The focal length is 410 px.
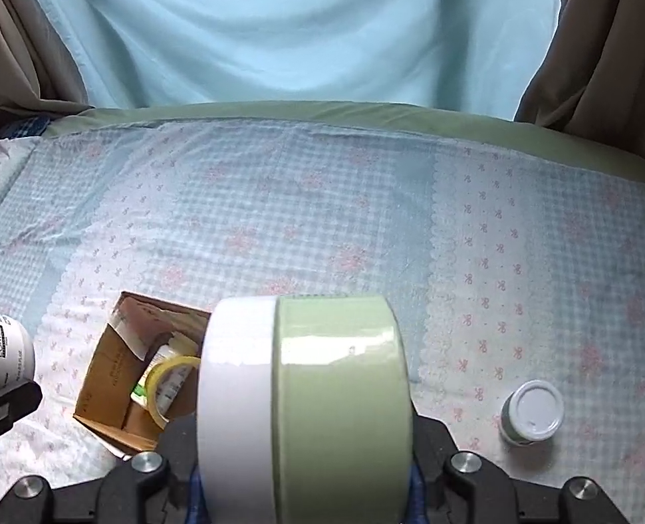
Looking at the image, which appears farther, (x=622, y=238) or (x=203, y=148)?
(x=203, y=148)

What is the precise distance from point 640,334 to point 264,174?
63.4cm

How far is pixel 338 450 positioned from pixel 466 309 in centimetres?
47.1

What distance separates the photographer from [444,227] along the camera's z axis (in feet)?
1.864

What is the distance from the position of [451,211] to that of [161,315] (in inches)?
16.78

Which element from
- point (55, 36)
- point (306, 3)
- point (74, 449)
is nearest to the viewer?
point (74, 449)

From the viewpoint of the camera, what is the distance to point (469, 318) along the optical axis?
1.610ft

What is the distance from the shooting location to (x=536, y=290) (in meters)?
0.497

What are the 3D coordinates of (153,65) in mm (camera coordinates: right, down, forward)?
(-466, -560, 986)

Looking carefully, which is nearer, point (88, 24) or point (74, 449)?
point (74, 449)

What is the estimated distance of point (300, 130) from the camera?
71.0cm

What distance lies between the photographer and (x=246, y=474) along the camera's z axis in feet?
0.207

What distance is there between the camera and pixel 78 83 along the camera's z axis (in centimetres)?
100.8

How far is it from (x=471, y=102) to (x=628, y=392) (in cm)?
74.8

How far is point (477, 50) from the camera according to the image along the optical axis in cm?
78.0

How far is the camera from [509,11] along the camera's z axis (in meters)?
0.677

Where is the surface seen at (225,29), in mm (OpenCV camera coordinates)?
(-229, -569, 860)

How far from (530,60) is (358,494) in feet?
3.189

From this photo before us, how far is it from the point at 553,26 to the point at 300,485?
3.141ft

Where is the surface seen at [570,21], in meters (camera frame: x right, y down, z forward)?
(0.413, -0.399, 0.494)

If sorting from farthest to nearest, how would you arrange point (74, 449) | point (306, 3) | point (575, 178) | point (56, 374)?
1. point (306, 3)
2. point (575, 178)
3. point (56, 374)
4. point (74, 449)

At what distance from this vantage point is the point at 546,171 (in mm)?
594

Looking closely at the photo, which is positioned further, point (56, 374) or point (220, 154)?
point (220, 154)
